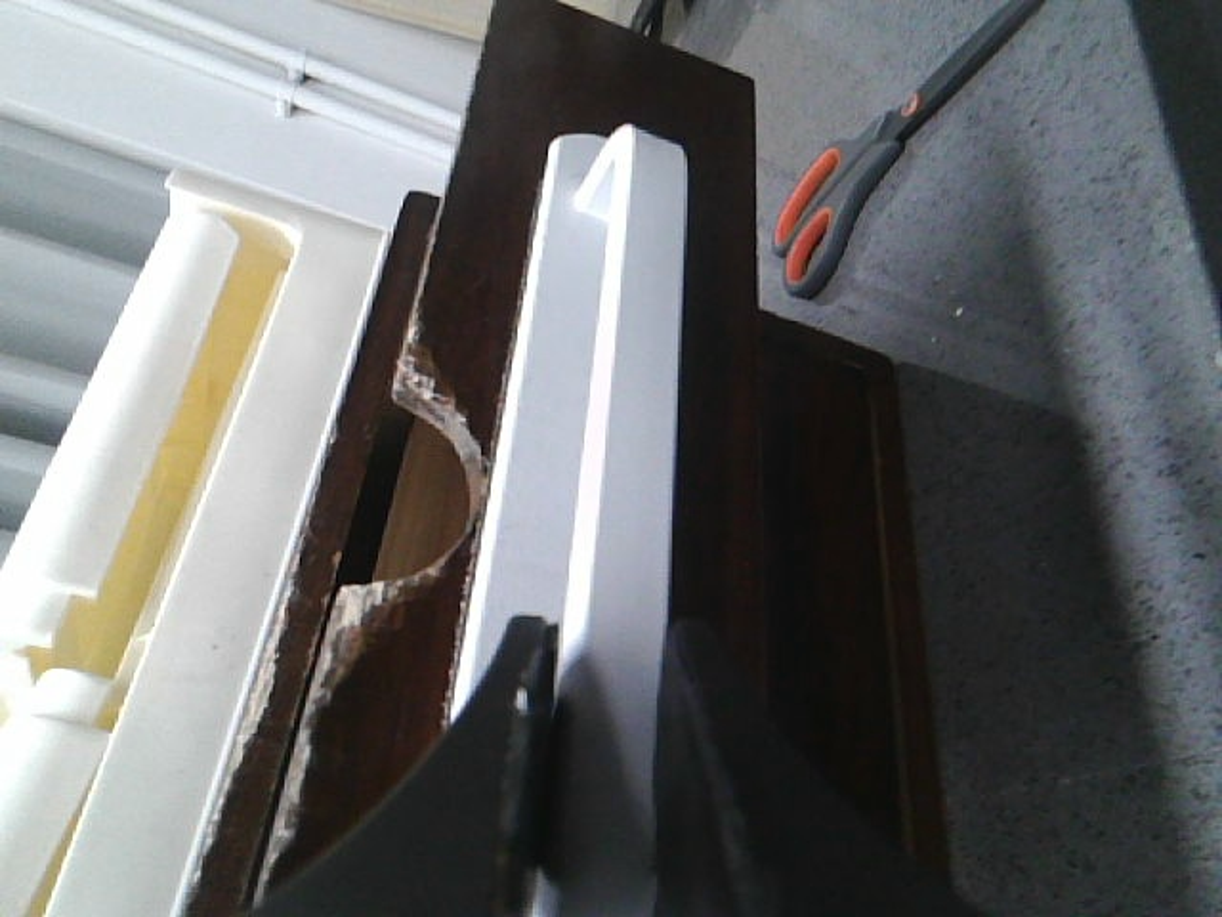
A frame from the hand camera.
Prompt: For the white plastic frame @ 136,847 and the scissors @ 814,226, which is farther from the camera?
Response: The scissors

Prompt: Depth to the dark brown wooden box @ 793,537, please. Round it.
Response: Approx. 33 cm

